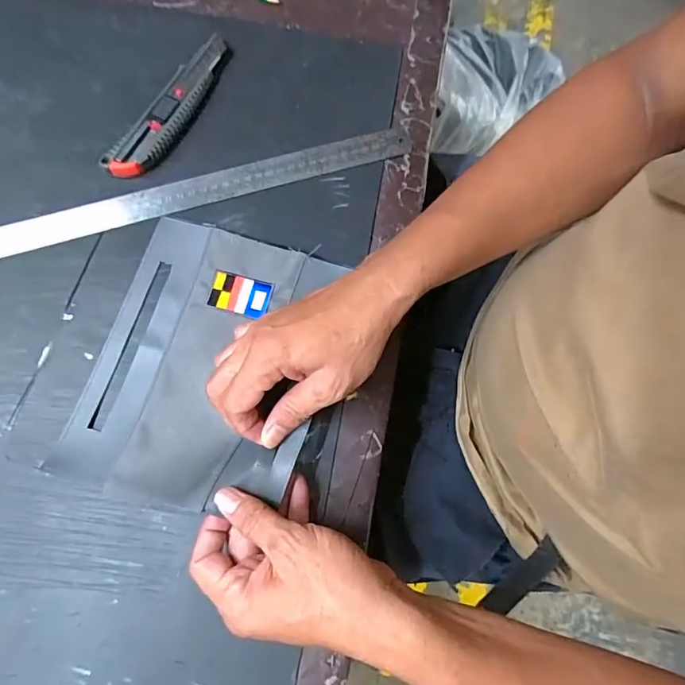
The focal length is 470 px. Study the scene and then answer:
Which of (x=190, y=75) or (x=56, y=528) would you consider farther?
(x=190, y=75)

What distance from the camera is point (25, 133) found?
420 millimetres

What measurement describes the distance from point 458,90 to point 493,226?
950mm

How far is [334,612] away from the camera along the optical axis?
0.252 m

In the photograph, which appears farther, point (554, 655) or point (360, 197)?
point (360, 197)

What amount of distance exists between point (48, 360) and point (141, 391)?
79 millimetres

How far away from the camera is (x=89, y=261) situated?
38.8 centimetres

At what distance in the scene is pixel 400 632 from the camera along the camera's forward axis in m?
0.250

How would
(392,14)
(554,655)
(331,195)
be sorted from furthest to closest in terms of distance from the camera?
(392,14) > (331,195) > (554,655)

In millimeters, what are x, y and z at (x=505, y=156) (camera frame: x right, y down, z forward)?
(114, -131, 328)

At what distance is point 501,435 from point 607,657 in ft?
0.474

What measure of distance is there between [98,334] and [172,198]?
13.2cm

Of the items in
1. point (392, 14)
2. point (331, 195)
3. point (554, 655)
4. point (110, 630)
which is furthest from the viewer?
point (392, 14)

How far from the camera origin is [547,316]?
30.4 cm

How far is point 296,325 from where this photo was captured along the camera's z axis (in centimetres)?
29.4

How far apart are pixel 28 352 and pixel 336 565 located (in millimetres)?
291

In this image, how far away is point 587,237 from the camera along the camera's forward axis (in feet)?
1.050

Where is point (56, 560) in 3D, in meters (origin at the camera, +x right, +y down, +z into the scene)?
(-0.201, 0.153, 0.328)

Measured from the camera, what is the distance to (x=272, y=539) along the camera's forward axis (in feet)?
0.903

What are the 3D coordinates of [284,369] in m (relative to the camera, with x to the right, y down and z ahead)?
(-0.037, 0.017, 0.292)

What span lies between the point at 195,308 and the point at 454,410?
24.6 centimetres

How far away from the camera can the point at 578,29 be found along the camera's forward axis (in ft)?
5.022
